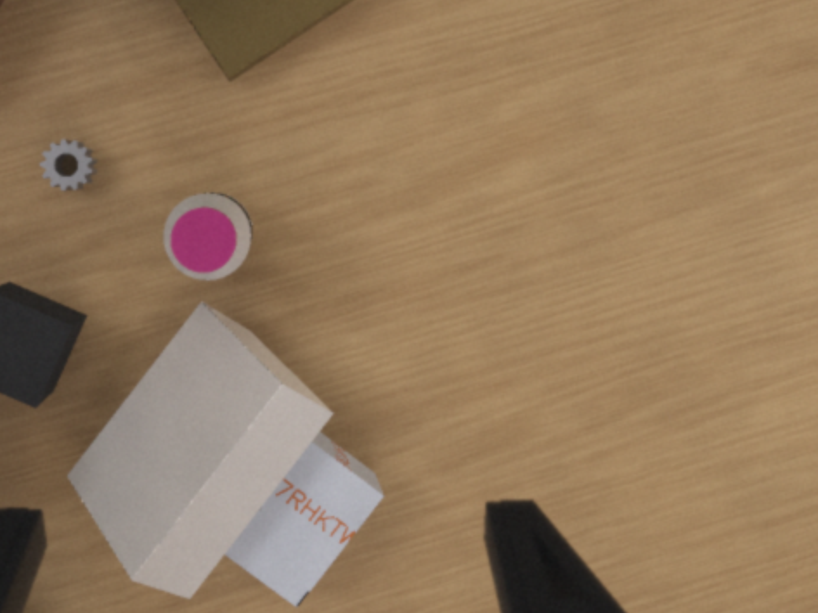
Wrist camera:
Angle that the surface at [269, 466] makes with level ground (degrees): 39
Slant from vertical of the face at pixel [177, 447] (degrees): 39
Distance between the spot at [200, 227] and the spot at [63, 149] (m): 0.12
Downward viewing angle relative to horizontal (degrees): 80
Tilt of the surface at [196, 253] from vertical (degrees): 90
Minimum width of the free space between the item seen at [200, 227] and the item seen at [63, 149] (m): 0.05
